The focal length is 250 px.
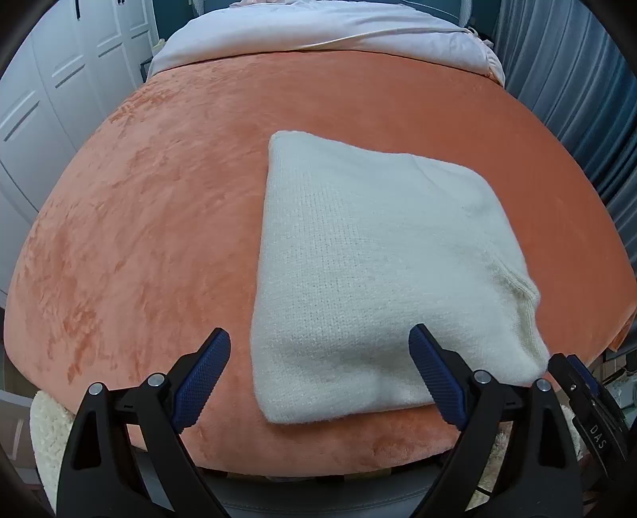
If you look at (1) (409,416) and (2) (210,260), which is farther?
(2) (210,260)

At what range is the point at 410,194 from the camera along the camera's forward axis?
0.187 metres

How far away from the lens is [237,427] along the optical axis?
0.162 meters

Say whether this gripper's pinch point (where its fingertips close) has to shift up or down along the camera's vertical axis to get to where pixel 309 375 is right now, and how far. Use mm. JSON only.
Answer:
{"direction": "down", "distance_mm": 29}

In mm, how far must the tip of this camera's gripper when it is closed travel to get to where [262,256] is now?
65

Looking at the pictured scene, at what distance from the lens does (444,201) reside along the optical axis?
0.616 ft

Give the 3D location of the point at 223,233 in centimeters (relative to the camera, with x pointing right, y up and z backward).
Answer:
(-10.3, 2.8, -25.0)

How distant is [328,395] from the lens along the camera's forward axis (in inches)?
4.88

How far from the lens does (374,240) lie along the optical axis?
0.510 ft

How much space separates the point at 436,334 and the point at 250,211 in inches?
8.81

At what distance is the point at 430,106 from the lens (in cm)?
45.6

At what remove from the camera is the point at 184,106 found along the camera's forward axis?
413 millimetres

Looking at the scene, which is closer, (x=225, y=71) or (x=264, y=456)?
(x=264, y=456)

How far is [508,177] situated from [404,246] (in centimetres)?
39.0

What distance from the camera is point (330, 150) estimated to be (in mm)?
219

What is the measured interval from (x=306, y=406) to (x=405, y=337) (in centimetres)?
6.8

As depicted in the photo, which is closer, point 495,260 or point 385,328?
point 385,328

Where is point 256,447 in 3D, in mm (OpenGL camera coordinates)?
(-52, -155, -155)

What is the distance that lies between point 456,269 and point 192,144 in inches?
16.04

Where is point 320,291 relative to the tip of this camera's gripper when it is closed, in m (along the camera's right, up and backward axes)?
(0.001, 0.017, -0.006)

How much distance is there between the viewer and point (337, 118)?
0.381 m

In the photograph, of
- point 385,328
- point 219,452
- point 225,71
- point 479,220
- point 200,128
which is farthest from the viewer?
point 225,71

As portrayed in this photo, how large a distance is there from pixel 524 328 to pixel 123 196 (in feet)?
1.679

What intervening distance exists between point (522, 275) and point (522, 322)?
1.60 inches

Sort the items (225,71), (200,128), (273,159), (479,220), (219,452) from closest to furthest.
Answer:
(219,452), (479,220), (273,159), (200,128), (225,71)

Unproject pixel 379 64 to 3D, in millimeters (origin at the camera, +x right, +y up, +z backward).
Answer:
(201, 655, -615)

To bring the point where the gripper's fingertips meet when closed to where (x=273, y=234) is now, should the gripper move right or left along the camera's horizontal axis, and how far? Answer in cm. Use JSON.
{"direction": "left", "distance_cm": 3.1}
